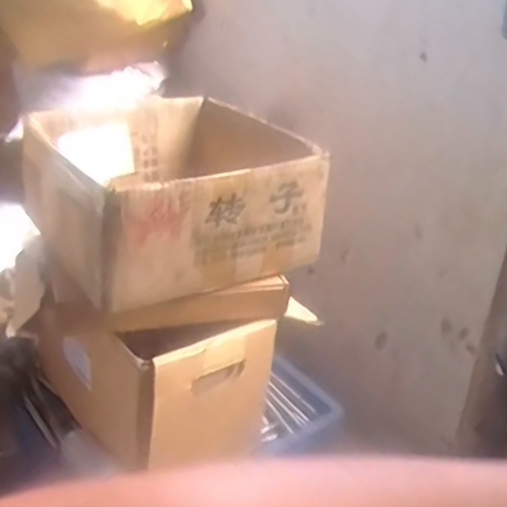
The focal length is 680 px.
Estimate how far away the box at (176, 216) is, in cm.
88.0
